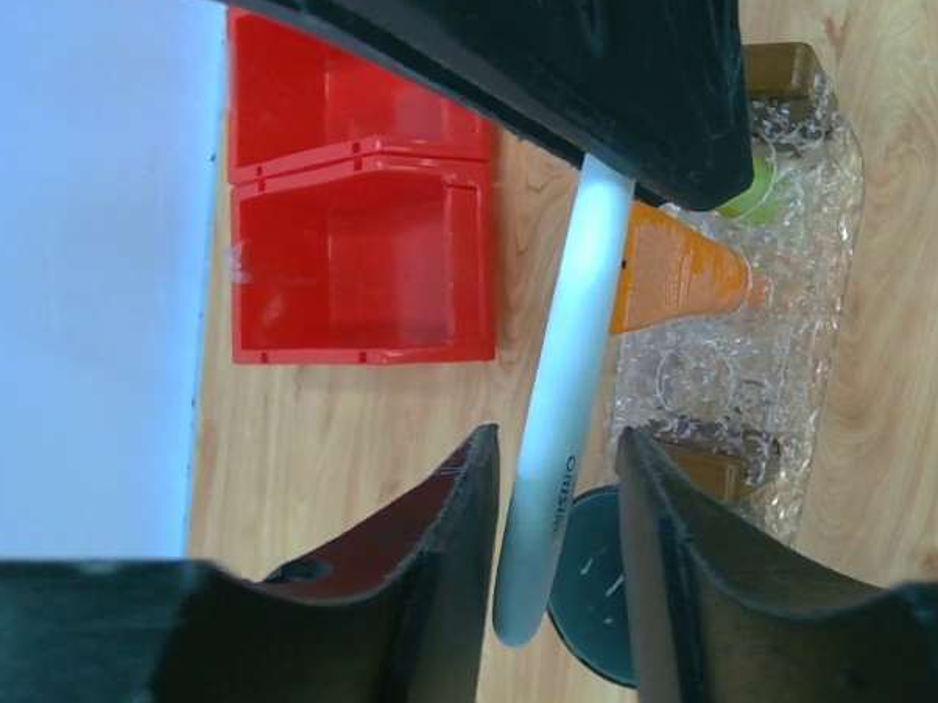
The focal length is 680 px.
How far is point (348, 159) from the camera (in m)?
0.40
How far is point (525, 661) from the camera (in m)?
0.43
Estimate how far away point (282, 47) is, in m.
0.47
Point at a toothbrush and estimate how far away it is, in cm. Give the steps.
Pixel: (574, 349)
Endpoints: (508, 646), (613, 171)
Span in pixels = sqrt((613 - 508)**2 + (646 - 171)**2) = 486 px
True span ~ 8.5 cm
Distance = focal length * true span / span in pixels = 680 * 8.5 / 486 = 11.9 cm
